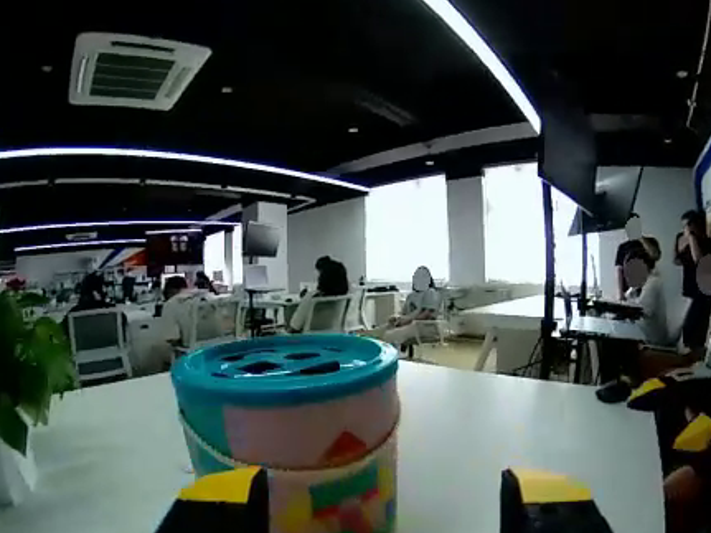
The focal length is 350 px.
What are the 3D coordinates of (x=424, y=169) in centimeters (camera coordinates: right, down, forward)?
(107.6, -157.7, 533.6)

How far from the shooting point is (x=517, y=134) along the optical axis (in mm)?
3752

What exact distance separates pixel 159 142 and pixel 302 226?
359.9cm

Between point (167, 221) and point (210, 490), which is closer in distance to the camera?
point (210, 490)

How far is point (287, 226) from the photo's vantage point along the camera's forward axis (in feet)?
22.846

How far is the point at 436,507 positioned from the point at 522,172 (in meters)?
5.050

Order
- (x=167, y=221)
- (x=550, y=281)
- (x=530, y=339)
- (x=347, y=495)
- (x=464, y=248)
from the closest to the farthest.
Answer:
(x=347, y=495)
(x=550, y=281)
(x=530, y=339)
(x=464, y=248)
(x=167, y=221)

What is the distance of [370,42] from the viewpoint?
2375mm

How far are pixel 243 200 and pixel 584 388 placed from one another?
243.21 inches

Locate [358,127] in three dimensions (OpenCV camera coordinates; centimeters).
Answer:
(2.2, -175.8, 414.7)

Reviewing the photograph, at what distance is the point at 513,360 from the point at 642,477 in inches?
107.41

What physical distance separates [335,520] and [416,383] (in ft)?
2.031

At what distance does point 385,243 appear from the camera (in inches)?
228.83

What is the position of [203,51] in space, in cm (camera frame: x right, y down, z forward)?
(-98.0, -142.3, 177.7)

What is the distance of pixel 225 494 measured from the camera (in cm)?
7.9

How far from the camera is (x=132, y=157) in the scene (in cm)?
408.7

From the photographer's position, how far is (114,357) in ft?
6.754

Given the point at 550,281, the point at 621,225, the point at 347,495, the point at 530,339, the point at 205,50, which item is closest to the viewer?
the point at 347,495

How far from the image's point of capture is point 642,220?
334.7cm

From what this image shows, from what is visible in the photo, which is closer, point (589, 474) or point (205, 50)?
point (589, 474)

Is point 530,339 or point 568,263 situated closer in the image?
point 530,339

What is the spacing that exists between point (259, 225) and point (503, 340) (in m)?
2.611

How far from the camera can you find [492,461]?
0.406m
